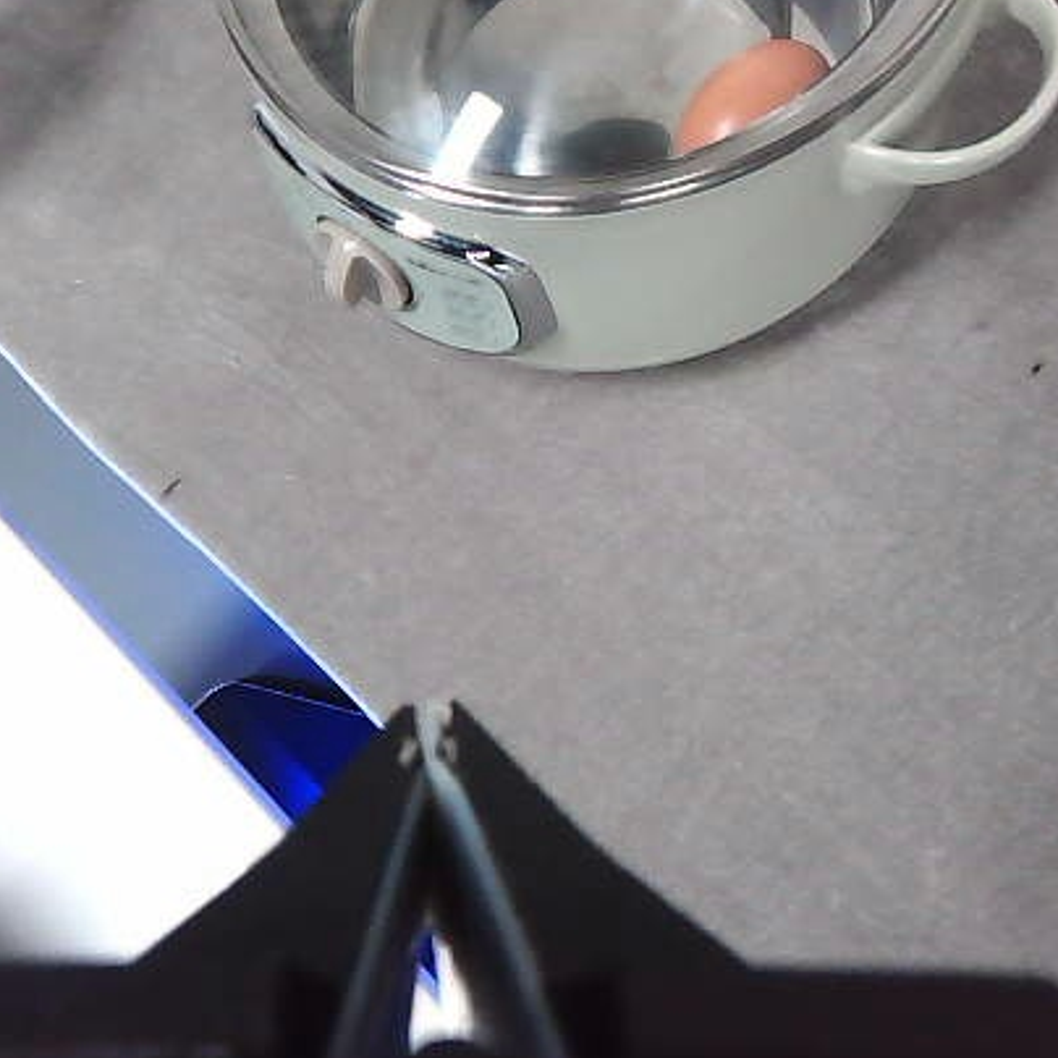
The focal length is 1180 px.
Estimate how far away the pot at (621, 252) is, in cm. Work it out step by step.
True size: about 22.2 cm
Edges: (255, 127), (1040, 127)
Size in pixels = 1040 - 255 = 785 px
Distance from the camera = focal length * true size / size in pixels = 1180 * 22.2 / 785 = 33.4 cm
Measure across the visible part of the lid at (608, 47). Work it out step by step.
True size: about 19.0 cm
Edges: (237, 47), (917, 47)
Size in pixels = 917 - 237 = 680 px
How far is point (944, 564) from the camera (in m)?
0.410
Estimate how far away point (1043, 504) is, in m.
0.408
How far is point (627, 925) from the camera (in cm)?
8.4
